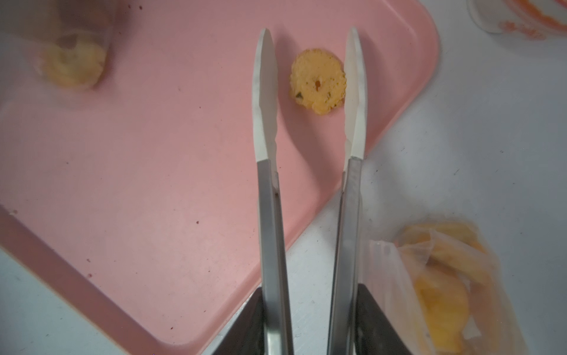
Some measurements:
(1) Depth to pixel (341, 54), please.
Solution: About 0.148 m
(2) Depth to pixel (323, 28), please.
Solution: About 0.148 m
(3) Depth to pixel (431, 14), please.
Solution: About 0.152 m
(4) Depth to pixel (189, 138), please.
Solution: About 0.148 m
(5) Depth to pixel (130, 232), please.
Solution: About 0.149 m
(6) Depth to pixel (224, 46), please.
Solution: About 0.146 m
